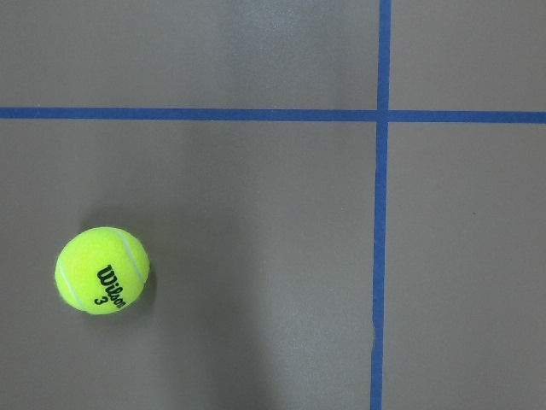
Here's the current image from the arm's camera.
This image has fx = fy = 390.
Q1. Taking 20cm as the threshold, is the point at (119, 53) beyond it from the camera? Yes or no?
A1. yes

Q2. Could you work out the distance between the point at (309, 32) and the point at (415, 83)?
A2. 10.3cm

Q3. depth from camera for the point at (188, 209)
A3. 35.1cm

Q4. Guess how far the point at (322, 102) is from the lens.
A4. 34.5cm

